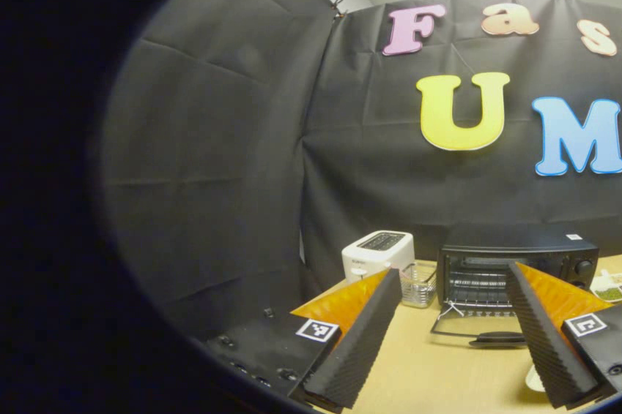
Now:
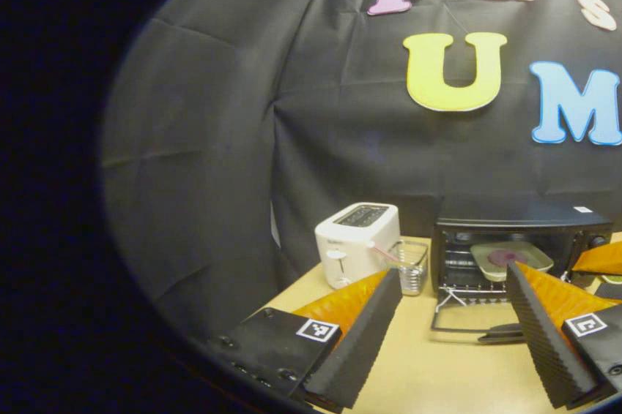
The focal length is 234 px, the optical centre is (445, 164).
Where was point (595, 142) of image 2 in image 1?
[597, 172]
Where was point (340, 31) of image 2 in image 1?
[359, 72]
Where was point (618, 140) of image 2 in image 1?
[620, 167]
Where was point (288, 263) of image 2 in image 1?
[312, 279]
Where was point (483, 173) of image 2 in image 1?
[490, 204]
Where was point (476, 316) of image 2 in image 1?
[477, 325]
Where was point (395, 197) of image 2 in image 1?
[411, 226]
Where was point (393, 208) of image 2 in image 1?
[408, 236]
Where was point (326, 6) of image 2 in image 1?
[344, 44]
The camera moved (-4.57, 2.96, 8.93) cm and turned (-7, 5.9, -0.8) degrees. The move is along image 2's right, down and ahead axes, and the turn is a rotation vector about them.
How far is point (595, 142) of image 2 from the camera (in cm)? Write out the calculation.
In image 1: (597, 172)
Lens distortion: too large to triangulate
Depth ≈ 68.8 cm
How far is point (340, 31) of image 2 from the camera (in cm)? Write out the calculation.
In image 1: (359, 72)
Lens distortion: too large to triangulate
Depth ≈ 73.1 cm
